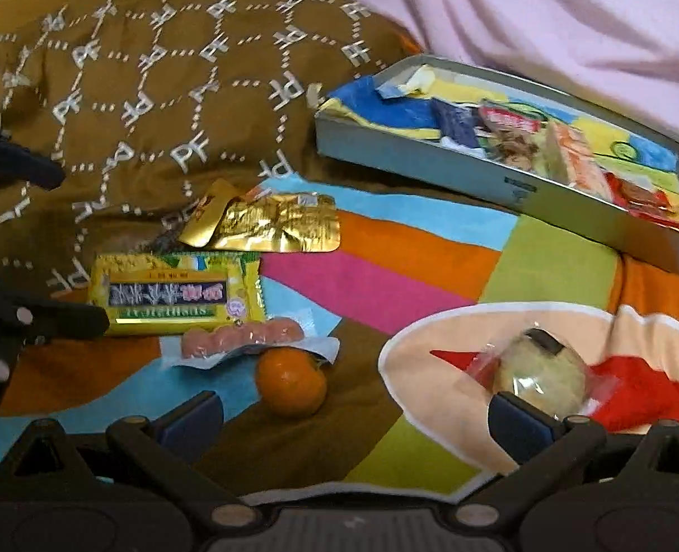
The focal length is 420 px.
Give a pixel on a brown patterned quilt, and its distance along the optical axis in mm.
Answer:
(157, 74), 350 mm

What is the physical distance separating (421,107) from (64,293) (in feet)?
1.217

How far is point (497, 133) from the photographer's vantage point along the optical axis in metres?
0.335

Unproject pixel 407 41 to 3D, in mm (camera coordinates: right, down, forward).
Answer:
(83, -300, 464)

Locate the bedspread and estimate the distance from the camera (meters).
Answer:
[379,276], 0.256 meters

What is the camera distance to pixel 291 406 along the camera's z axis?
17.9 cm

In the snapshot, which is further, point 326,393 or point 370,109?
point 370,109

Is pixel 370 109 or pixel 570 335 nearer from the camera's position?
pixel 570 335

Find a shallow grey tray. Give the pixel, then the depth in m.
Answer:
(565, 194), 0.245 m

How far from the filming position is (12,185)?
0.844 ft

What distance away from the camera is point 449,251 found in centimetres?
25.9

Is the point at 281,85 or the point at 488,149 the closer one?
the point at 488,149

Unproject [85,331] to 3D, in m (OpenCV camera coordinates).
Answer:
(-0.107, 0.022, 0.150)

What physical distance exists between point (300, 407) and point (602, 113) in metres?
0.460

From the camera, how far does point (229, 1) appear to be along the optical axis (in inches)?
15.04

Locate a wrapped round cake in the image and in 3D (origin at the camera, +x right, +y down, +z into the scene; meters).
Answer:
(541,378), at (0.101, 0.051, 0.187)

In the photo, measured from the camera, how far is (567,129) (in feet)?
1.049

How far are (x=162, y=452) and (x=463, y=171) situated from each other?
262 millimetres

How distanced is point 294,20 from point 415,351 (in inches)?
13.59

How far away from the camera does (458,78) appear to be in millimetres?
458

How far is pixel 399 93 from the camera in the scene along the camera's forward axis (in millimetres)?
409
